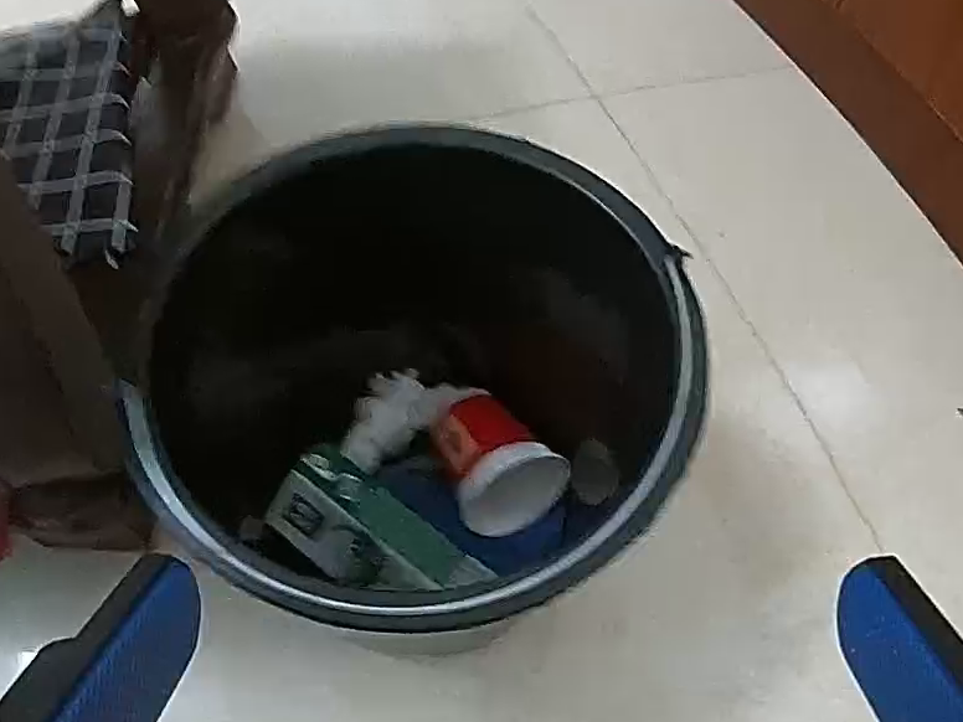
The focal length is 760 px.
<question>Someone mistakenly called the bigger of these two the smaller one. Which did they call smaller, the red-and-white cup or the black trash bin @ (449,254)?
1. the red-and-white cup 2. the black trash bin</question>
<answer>2</answer>
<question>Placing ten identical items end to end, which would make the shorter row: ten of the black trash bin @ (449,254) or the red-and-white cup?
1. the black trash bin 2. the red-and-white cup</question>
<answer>2</answer>
